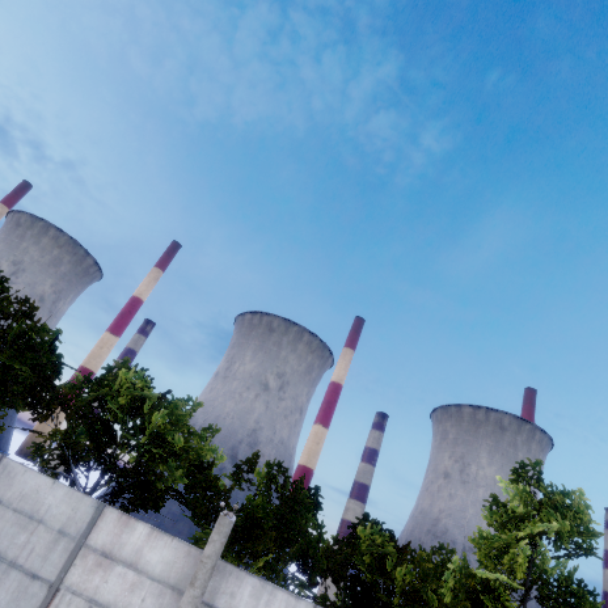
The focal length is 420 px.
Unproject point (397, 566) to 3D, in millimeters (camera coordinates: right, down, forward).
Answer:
(2739, 7786, 12472)

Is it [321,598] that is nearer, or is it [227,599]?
[227,599]

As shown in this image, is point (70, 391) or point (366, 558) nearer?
point (366, 558)

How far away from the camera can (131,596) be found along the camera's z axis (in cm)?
972

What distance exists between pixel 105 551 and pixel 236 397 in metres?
70.6

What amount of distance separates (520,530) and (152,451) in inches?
522

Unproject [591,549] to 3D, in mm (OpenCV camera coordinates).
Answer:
(8990, 7738, 13395)

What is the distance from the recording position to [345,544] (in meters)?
14.2

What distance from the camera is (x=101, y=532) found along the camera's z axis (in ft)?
33.6

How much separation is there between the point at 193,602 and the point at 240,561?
13.5 feet

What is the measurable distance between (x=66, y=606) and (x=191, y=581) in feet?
10.2

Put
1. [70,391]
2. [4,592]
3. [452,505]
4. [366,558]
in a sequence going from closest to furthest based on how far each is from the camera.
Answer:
[4,592]
[366,558]
[70,391]
[452,505]

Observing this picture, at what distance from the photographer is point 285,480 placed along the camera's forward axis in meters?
15.1

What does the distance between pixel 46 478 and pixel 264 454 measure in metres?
67.8

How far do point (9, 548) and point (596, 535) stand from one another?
16.5 m

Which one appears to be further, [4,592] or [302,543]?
[302,543]

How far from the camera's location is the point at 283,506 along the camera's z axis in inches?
567

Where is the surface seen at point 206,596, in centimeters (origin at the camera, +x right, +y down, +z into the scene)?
(-233, 696, 990)

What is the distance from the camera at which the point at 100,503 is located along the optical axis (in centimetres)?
1050

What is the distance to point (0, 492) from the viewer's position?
34.0ft

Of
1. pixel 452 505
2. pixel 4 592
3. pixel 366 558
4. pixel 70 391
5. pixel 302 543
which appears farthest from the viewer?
pixel 452 505

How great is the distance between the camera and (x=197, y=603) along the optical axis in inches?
353

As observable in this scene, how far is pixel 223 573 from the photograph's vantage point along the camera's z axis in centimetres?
1017
